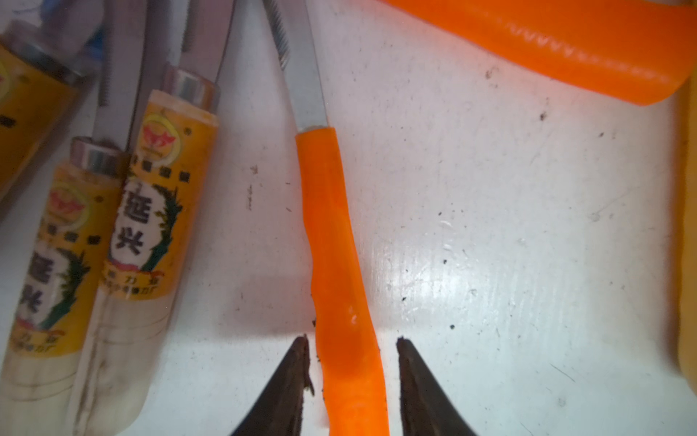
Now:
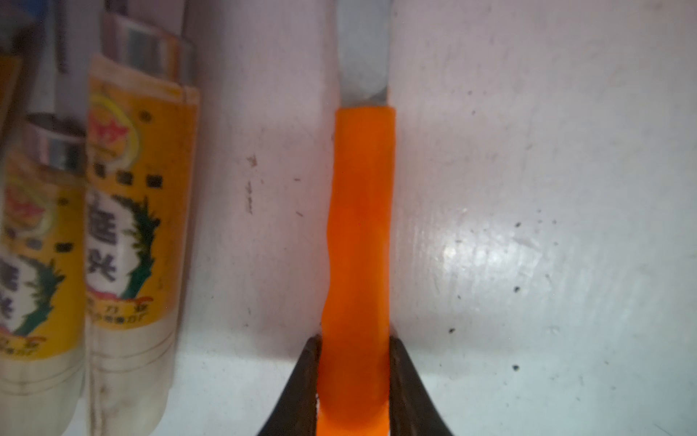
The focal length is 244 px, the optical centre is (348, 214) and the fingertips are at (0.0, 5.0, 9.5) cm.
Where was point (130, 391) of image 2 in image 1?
[127, 365]
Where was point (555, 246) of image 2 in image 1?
[465, 228]
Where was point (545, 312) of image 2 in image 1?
[466, 278]
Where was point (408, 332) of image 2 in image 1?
[373, 303]
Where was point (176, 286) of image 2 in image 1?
[177, 273]
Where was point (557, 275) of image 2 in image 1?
[469, 249]
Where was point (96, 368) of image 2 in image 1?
[101, 340]
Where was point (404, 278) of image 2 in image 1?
[367, 257]
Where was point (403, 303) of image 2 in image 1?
[367, 278]
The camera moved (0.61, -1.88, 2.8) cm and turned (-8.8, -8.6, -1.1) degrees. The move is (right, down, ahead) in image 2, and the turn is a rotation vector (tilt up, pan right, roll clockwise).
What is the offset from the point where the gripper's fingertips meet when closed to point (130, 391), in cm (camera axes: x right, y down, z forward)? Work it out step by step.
Match in image 1: (127, 365)
Lens distortion: small
Corrected for the turn = (127, 365) rotated by (8.8, 8.6, 1.1) degrees = (196, 302)
Parallax in y = 302 − 391 = -89 px
Pixels from centre = 302 − 214 = 88 px
Depth = (focal length × move down − pixels from centre × move ahead) / parallax = (244 × (-1.88) − 88 × 2.8) / (-89) = (-458.72 − 246.4) / (-89) = -705.12 / (-89) = 7.9 cm
Right of the camera ≈ -7.1 cm
Down from the camera ≈ 5.4 cm
Offset = (right, down, depth) − fingertips = (-7.1, 5.4, 7.9) − (0.0, 5.0, 9.5) = (-7.1, 0.4, -1.6) cm
Would closing now pinch that exact spot? no
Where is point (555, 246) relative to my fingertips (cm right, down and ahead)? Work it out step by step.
Match in image 1: (465, 228)
Lens distortion: small
Corrected for the turn = (465, 228) rotated by (8.8, 8.6, 1.1) degrees = (514, 193)
Parallax in y = 193 − 246 = -53 px
Pixels from centre = 193 − 214 = -21 px
Depth = (focal length × move down − pixels from centre × move ahead) / parallax = (244 × (-1.88) − (-21) × 2.8) / (-53) = (-458.72 − (-58.8)) / (-53) = -399.92 / (-53) = 7.5 cm
Right of the camera = (x − centre x) × depth / focal length = (555 − 348) × 7.5 / 244 = 6.4 cm
Down from the camera = (y − centre y) × depth / focal length = (246 − 214) × 7.5 / 244 = 1.0 cm
Offset = (right, down, depth) − fingertips = (6.4, 1.0, 7.5) − (0.0, 5.0, 9.5) = (6.4, -4.0, -2.0) cm
Would closing now pinch that exact spot? no
